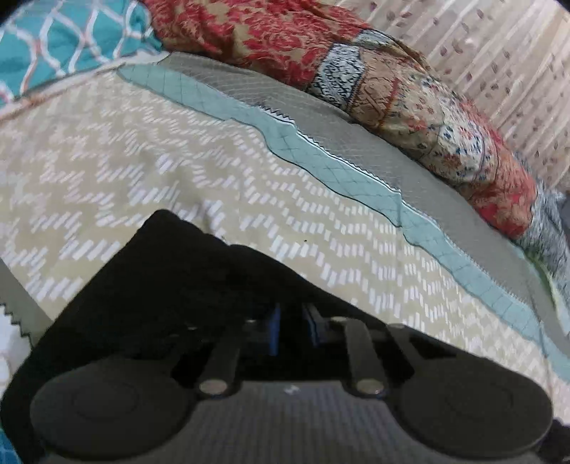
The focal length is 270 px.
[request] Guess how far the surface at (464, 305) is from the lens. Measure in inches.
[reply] 11.1 in
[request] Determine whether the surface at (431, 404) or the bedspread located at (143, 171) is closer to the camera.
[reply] The surface at (431, 404)
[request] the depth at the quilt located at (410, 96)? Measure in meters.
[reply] 0.431 m
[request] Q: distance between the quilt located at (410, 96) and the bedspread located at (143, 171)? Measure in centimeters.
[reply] 49.4 cm
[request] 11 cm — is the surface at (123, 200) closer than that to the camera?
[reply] No
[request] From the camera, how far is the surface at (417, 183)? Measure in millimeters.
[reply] 425 mm
